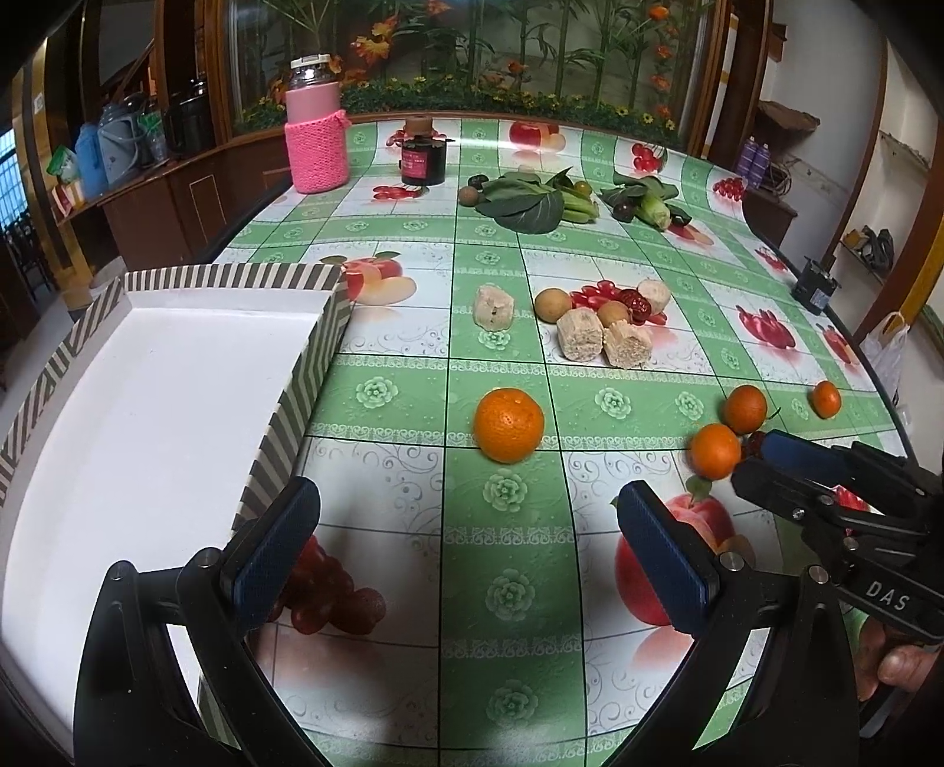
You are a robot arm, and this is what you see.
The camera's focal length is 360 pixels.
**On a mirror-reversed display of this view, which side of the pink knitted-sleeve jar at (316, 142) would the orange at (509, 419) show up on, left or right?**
left

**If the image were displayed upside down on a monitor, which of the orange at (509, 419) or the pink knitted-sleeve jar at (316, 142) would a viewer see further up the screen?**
the orange

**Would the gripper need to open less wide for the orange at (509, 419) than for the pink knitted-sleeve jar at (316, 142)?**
yes

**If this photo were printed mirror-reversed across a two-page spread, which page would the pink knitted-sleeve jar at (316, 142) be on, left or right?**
right

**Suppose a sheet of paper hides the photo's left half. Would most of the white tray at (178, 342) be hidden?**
yes

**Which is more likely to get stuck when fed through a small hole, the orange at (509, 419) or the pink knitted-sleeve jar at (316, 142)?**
the pink knitted-sleeve jar

